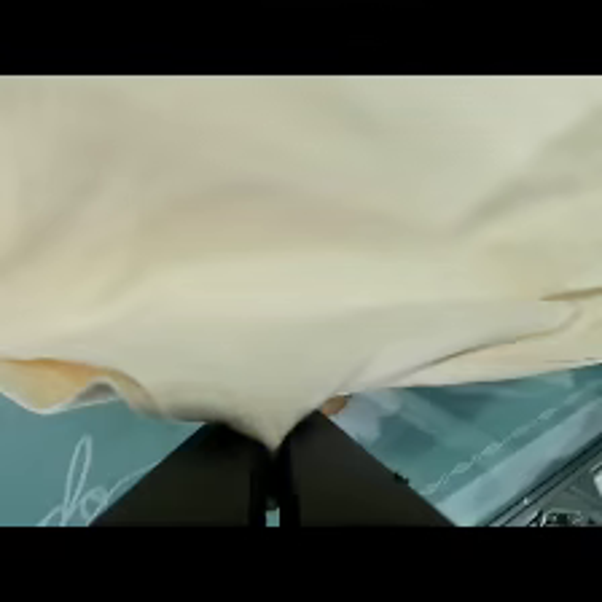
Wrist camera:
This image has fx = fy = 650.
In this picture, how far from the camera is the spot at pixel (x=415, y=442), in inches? 15.7 in
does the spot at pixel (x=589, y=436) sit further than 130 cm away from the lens no
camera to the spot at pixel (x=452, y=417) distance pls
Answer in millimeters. 414 mm
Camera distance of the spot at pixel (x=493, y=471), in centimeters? 47.5 cm
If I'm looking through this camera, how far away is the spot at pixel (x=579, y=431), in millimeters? 548 mm
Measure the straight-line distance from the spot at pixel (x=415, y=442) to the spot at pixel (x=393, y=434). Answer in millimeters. 25 mm
